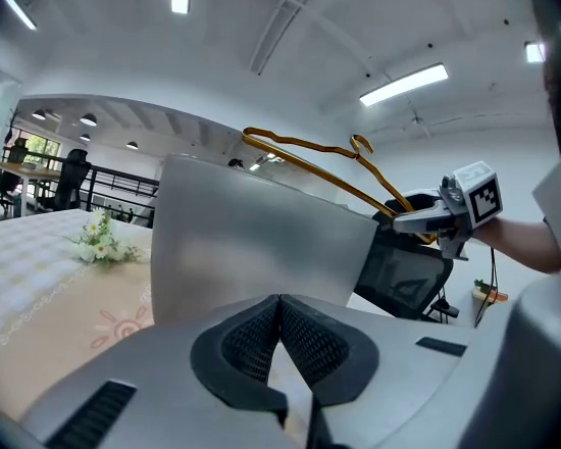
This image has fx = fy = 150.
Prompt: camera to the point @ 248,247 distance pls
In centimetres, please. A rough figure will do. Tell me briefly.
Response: It's roughly 18 cm from the lens.

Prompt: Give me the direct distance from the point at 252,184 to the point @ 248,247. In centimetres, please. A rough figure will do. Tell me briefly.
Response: Best guess: 7 cm.

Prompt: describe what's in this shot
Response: A wrist or gripper camera view with dark gripper fingers at the bottom, a large grey panel in front, a gold hanger held by another gripper at the right, and a covered table with flowers at the left in an office-like room.

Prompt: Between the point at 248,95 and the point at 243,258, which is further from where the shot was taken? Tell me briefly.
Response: The point at 248,95 is more distant.

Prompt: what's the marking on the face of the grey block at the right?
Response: It has a black and white square marker pattern, like a fiducial tag.

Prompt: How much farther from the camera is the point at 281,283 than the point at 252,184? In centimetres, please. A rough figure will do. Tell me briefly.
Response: 4 cm behind.

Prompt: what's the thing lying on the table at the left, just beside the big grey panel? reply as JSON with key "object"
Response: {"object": "bunch of white flowers"}

